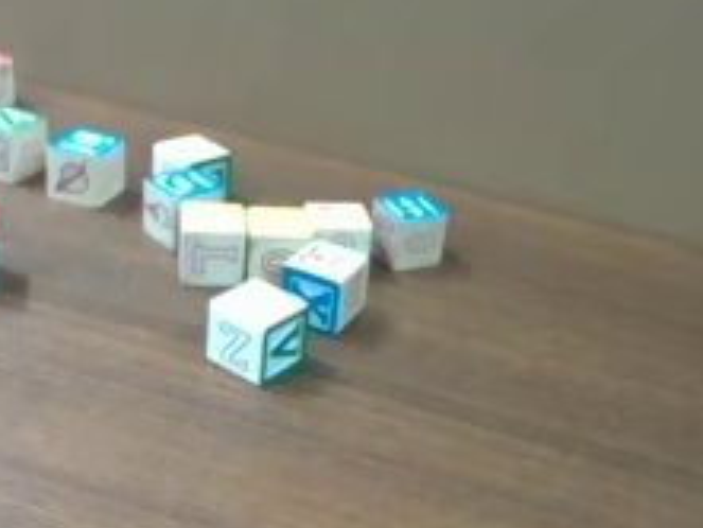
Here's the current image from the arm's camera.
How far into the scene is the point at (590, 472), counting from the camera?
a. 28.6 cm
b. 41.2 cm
b
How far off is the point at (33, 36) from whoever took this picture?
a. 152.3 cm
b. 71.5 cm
b
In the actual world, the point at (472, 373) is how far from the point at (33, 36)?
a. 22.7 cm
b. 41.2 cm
b
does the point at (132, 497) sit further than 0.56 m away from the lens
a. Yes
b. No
b
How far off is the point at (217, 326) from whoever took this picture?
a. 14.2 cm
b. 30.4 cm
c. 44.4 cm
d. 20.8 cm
c
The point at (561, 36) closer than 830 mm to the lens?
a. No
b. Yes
b
